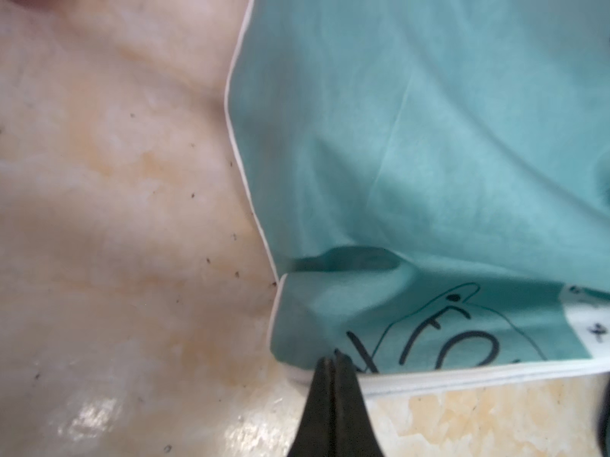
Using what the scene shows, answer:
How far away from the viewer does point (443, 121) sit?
3.09 inches

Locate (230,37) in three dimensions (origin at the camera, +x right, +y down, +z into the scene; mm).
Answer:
(-43, -104, 153)

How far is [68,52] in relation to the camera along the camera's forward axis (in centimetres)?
13.0

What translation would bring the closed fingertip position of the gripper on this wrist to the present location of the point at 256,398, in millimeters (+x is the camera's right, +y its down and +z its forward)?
(-33, 29, 35)

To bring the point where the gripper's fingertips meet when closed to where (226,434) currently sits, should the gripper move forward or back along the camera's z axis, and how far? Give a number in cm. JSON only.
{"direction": "forward", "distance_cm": 2.9}

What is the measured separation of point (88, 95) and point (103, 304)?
0.297 ft

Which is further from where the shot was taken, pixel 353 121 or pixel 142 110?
pixel 142 110

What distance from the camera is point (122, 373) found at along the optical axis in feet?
0.38

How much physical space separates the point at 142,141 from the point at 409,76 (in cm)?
12.4

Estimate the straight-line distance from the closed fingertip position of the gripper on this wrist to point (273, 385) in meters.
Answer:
0.05

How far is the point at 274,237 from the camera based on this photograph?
13.1 centimetres

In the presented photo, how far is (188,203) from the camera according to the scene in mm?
134

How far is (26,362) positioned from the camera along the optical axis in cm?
11.0

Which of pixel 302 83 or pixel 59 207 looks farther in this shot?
pixel 59 207

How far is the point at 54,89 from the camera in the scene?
4.95 inches

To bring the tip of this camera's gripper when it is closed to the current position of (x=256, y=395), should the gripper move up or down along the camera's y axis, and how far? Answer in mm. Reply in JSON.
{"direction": "down", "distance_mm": 28}

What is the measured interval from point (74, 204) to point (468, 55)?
0.17 metres

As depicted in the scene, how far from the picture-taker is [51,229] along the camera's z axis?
0.387 feet

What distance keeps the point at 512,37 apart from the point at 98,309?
18.8cm

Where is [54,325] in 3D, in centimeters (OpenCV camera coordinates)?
(-10.0, 3.6, 11.3)

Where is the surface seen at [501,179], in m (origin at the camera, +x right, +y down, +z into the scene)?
(0.068, -0.016, 0.082)

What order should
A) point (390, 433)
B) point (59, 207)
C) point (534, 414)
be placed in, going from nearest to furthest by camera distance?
point (59, 207) → point (390, 433) → point (534, 414)

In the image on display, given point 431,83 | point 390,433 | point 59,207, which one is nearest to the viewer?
point 431,83

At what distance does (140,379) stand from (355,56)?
148mm

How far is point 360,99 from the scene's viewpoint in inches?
3.30

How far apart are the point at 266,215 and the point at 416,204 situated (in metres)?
0.07
